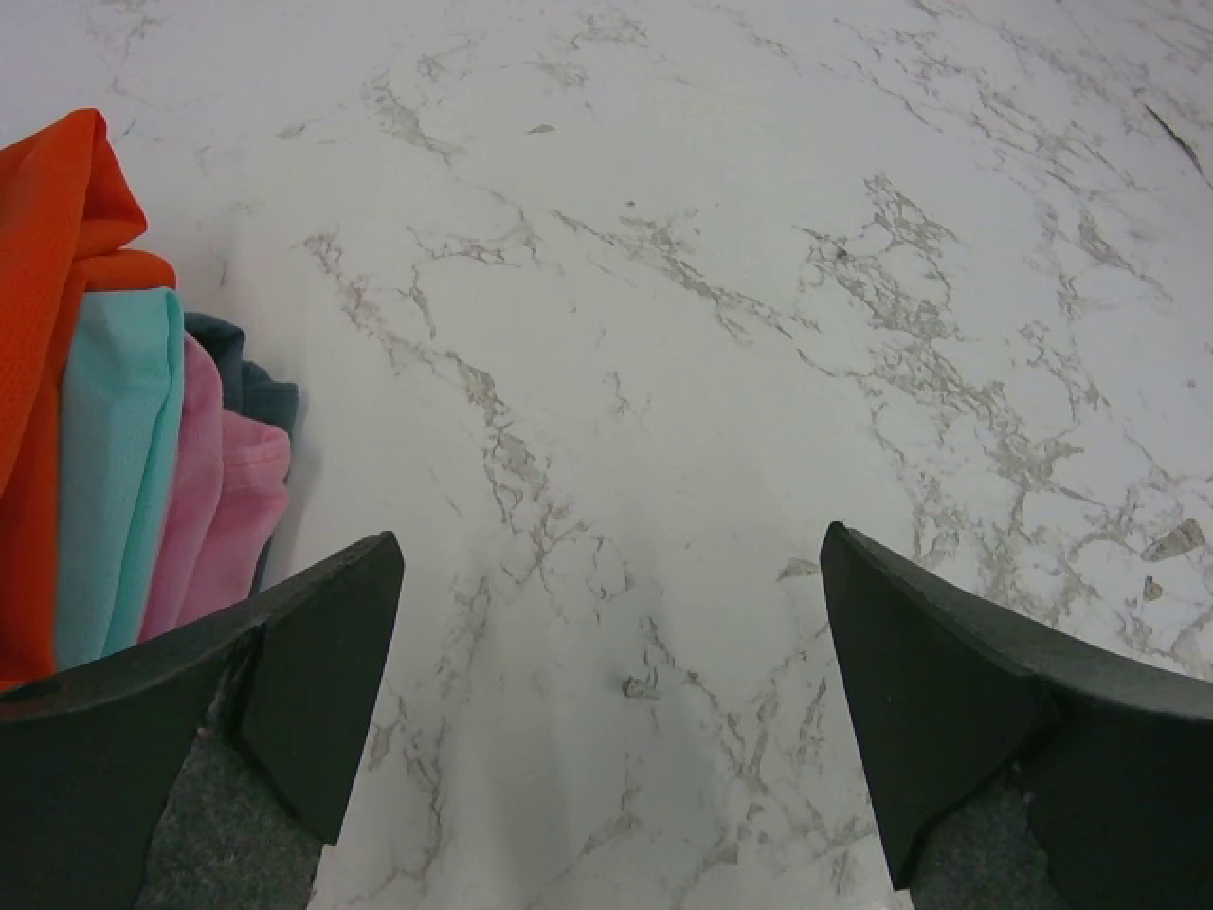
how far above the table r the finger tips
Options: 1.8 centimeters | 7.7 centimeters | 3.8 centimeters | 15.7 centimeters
7.7 centimeters
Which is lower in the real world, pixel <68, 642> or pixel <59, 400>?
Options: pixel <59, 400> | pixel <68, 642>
pixel <68, 642>
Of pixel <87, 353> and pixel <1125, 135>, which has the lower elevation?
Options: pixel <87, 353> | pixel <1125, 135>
pixel <1125, 135>
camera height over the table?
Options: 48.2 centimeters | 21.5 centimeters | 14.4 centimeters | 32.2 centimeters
21.5 centimeters
